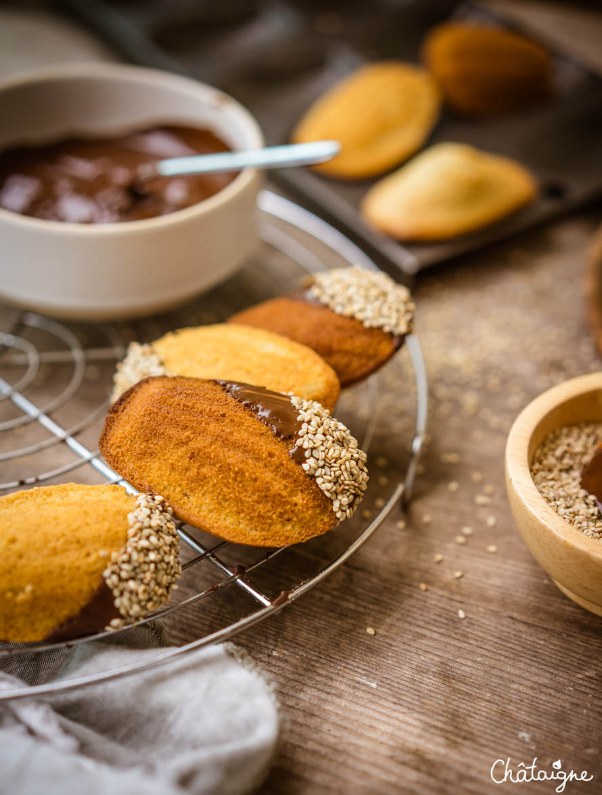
Is the golden brown madeleine crust seen at [214, 463]'s width bigger than 98 mm?
No
How far back from the lens is the golden brown madeleine crust seen at [214, 463] (mm)?
243
Compute the depth of the spoon in camera coordinates. In mm, please.
325
